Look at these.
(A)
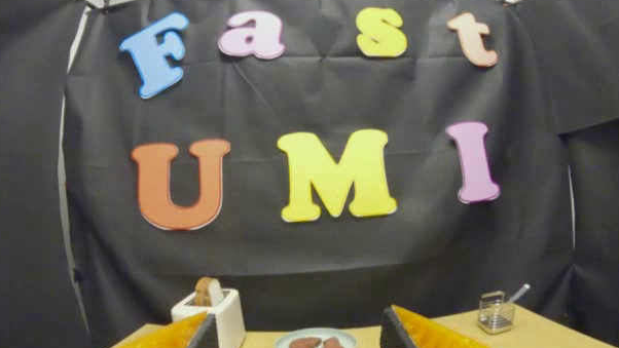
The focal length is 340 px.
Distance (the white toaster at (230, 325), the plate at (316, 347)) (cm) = 21.5
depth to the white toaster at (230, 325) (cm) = 69.3
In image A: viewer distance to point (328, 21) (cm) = 111.3
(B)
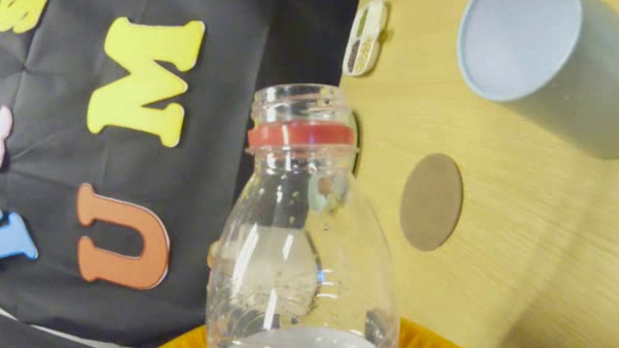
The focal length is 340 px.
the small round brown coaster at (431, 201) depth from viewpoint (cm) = 34.2
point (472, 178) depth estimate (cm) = 28.6
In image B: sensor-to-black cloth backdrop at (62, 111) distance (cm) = 72.4
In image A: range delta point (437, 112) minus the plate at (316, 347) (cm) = 34.8
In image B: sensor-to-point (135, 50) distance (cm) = 71.6
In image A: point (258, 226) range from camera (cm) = 95.1
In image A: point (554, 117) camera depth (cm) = 105.0
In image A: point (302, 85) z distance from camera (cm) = 105.7
